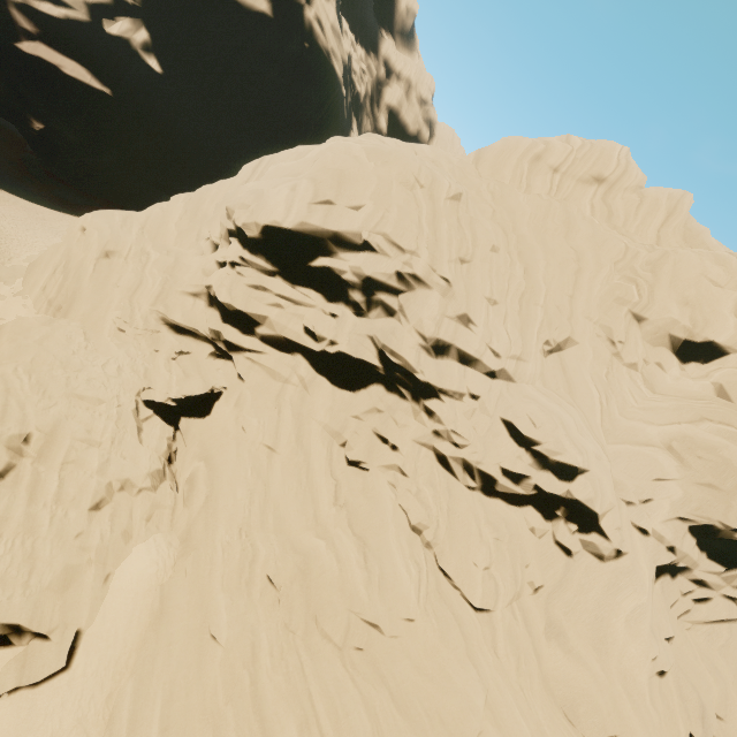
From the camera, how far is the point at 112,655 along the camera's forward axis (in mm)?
11477

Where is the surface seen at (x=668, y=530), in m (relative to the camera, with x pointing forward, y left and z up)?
(15.45, -12.57, -6.78)

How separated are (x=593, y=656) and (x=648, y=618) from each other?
2.71m

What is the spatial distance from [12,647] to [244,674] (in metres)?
6.67

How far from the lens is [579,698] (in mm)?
13992

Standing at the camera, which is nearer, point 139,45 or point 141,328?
point 141,328

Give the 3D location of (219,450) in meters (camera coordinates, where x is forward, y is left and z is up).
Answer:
(17.08, 6.91, -3.82)

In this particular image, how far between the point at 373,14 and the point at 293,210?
3085 inches

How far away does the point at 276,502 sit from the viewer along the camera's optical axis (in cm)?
1630

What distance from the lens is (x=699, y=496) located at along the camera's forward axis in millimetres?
15320

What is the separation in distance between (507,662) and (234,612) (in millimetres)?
10741

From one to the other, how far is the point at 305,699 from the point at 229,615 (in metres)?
3.65

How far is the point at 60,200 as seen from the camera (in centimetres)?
4284

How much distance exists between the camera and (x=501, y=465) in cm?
1694

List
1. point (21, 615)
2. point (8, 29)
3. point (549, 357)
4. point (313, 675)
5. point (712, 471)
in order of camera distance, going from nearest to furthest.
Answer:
point (21, 615) < point (313, 675) < point (712, 471) < point (549, 357) < point (8, 29)

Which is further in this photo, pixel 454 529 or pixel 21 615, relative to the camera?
pixel 454 529

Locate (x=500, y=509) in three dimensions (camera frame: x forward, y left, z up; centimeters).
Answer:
(1745, -624, -668)

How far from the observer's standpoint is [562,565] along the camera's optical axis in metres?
16.3

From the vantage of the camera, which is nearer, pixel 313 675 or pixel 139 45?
pixel 313 675

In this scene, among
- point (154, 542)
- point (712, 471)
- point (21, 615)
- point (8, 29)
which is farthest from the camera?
point (8, 29)

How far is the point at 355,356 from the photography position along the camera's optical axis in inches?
696

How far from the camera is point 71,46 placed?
38031 millimetres

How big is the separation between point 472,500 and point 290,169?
811 inches
